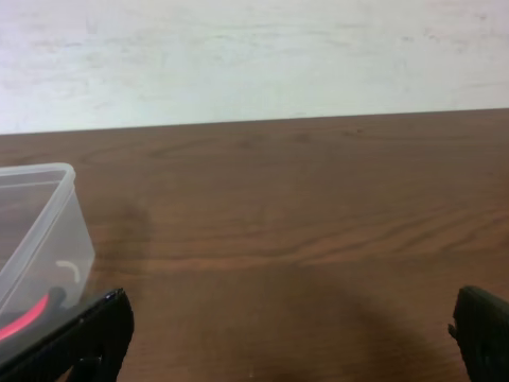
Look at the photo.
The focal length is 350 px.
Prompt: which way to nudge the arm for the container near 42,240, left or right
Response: left

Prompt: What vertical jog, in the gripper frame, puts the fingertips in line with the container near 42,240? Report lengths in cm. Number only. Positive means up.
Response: -5.5

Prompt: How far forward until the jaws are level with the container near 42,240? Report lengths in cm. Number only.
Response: 12.1

